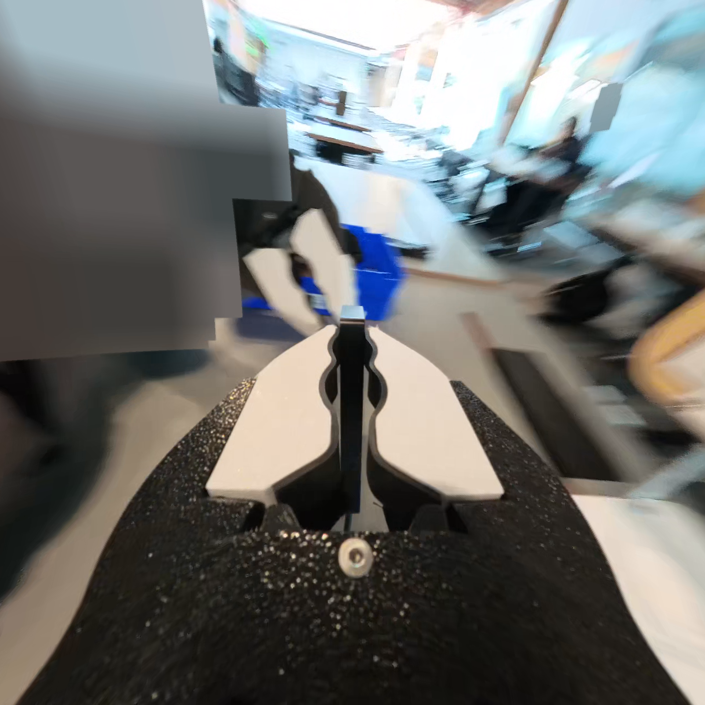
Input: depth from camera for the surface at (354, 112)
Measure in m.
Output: 3.979 metres
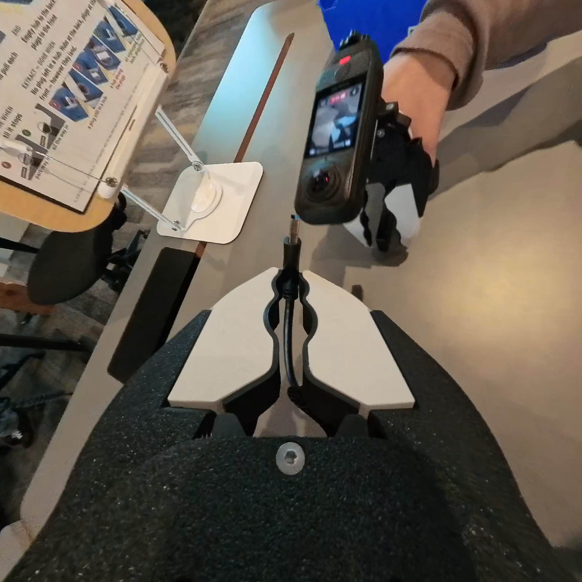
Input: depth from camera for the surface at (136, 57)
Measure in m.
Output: 0.332 metres
